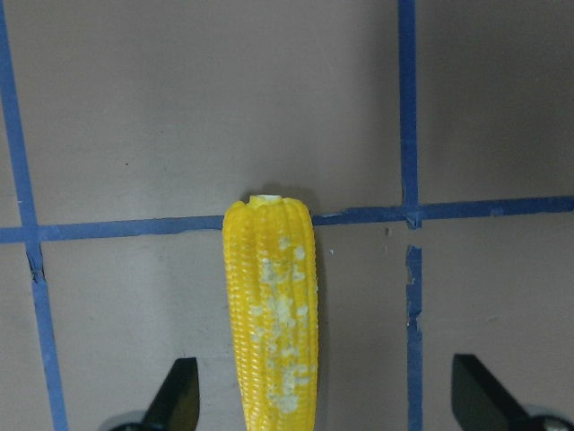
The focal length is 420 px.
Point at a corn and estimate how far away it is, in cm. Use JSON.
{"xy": [267, 233], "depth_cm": 21.6}
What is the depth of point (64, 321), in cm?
27.1
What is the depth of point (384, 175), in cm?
25.6
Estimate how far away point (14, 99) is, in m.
0.249
